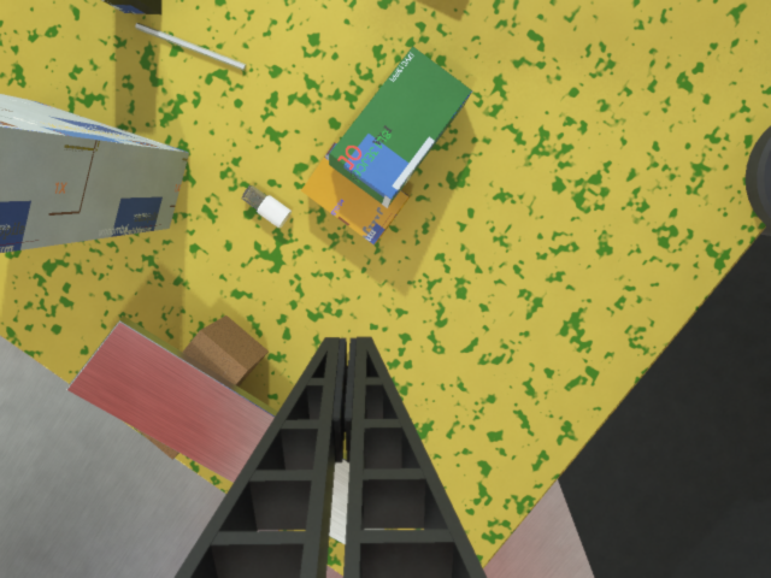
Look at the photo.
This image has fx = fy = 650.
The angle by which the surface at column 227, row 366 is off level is 0 degrees.
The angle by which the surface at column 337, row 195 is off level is 0 degrees.
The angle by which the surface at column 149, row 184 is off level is 90 degrees.
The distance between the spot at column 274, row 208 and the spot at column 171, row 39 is 5.5in.
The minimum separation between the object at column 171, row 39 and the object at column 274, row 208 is 3.2in.
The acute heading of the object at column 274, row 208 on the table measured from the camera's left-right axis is 35 degrees.
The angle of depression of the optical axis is 80 degrees.
